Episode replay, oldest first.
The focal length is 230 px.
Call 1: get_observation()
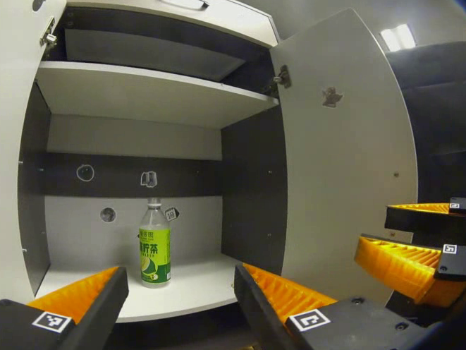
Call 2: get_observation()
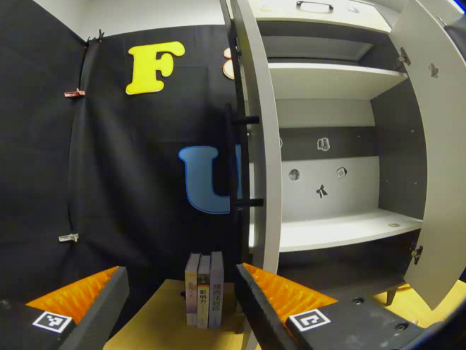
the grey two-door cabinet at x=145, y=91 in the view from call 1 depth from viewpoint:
391 mm
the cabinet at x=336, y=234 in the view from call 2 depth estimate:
531 mm
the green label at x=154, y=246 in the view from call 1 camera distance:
410 mm
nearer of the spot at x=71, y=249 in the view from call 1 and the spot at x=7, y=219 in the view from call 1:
The spot at x=7, y=219 in the view from call 1
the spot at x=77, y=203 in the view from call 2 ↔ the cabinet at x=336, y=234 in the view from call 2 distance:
955 mm
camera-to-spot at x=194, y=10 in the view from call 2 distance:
961 mm
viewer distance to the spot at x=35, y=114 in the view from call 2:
556 mm
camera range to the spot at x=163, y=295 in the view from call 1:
379 mm
